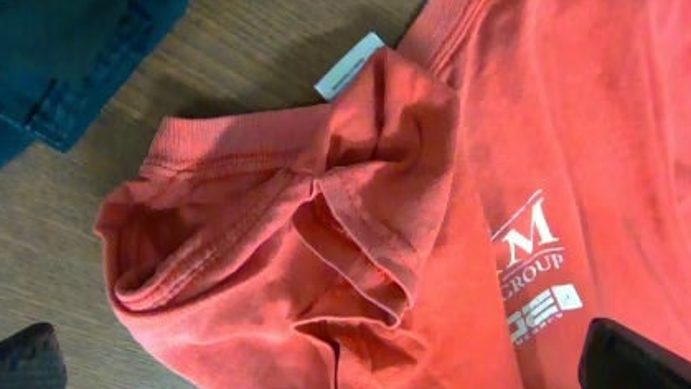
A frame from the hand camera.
Q: Does the spot at (76,35) fall at a range of less than 10 cm from the camera?
A: no
Q: Compute the depth of the spot at (121,272) in camera coordinates.
A: 18.2 cm
Q: Let me know the depth of the spot at (310,94).
A: 21.2 cm
Q: What is the direct line distance between the spot at (612,2) and the spot at (76,35)?
A: 22.6 cm
Q: I'd like to know the distance between the spot at (121,272) and the spot at (261,0).
A: 11.1 cm
